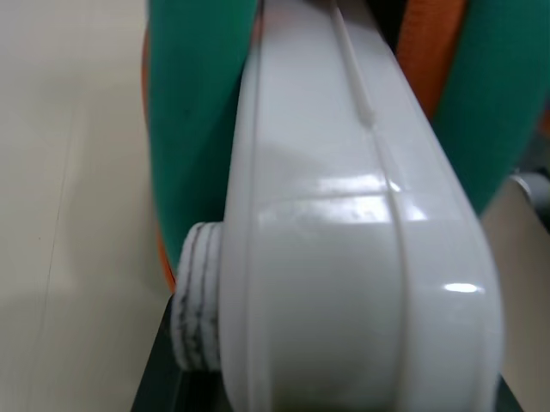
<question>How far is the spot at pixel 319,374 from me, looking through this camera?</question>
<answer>6.1 centimeters.</answer>
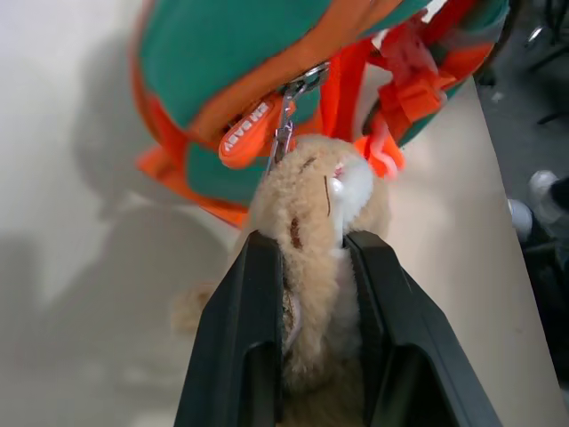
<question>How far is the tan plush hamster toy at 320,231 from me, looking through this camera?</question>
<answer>7.9 centimeters.</answer>
